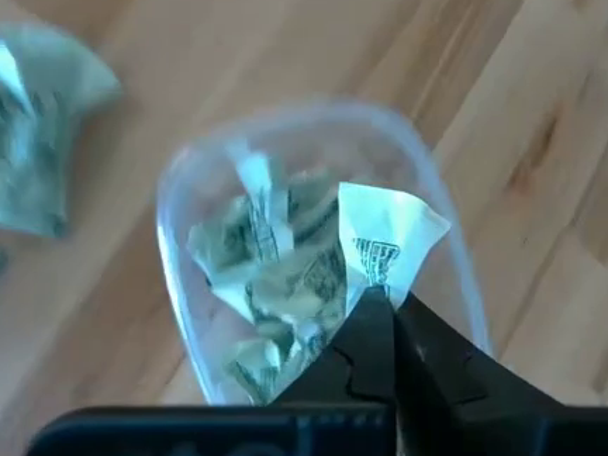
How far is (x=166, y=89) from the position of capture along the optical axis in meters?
0.177

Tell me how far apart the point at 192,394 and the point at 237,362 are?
0.026 metres

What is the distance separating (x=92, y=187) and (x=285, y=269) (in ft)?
0.245

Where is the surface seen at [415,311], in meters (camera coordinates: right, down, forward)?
(0.023, 0.017, 0.092)

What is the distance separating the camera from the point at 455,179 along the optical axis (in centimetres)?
21.4

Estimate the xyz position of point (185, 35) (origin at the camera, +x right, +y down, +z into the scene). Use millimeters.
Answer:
(-44, -72, 178)

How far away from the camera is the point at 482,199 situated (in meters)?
0.219

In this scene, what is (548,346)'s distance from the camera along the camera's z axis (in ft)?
0.770

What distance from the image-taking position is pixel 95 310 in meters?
0.172

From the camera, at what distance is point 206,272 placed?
0.175 meters

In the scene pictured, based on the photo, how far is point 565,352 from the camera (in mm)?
238

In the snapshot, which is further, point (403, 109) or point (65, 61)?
point (403, 109)

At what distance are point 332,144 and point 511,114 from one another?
99mm

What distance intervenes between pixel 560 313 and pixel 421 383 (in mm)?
205

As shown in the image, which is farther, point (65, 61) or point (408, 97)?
point (408, 97)

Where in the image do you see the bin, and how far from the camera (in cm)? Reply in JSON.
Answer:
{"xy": [320, 162], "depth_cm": 19.5}

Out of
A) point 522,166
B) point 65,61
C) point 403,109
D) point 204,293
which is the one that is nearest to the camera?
point 65,61

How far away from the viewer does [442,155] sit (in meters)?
0.211
